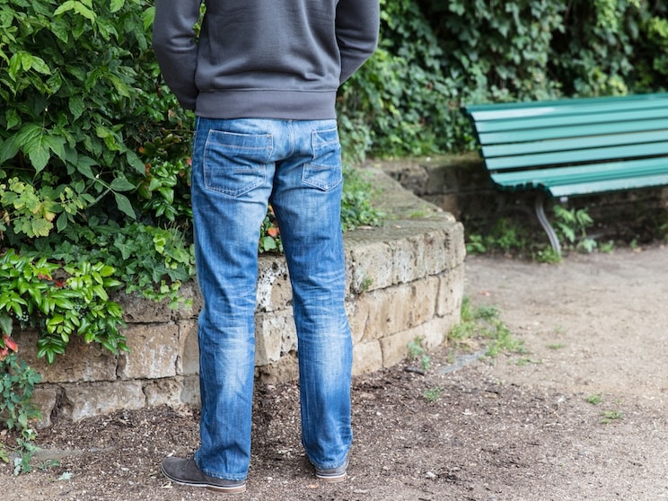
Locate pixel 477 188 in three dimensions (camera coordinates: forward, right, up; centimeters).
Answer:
(677, 98, 43)

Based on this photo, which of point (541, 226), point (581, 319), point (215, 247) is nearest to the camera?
point (215, 247)

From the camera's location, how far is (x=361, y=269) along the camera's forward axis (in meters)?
4.13

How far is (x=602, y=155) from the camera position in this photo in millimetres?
6763

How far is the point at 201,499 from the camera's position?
3.10m

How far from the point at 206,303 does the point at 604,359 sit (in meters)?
2.33

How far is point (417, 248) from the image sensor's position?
4409 mm

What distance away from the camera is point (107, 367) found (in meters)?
3.66

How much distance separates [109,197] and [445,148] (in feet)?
12.1

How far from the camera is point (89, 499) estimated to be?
3.11 m

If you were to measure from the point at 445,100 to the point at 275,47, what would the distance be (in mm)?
4588

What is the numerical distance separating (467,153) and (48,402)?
421 centimetres

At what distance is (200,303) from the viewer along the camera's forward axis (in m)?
3.73

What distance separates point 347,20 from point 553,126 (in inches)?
153

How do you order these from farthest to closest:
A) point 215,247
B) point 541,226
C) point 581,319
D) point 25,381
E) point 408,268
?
point 541,226 → point 581,319 → point 408,268 → point 25,381 → point 215,247

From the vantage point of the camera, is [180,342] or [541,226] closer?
[180,342]

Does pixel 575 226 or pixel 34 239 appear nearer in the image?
pixel 34 239

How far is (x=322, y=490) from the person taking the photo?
3200 mm

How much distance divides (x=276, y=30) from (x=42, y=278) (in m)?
1.33

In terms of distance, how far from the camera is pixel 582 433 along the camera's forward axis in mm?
3738

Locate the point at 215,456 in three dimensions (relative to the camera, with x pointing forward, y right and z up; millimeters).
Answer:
(3110, -376, -657)

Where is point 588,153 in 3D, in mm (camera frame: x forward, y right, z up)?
(6737, 1734, 658)
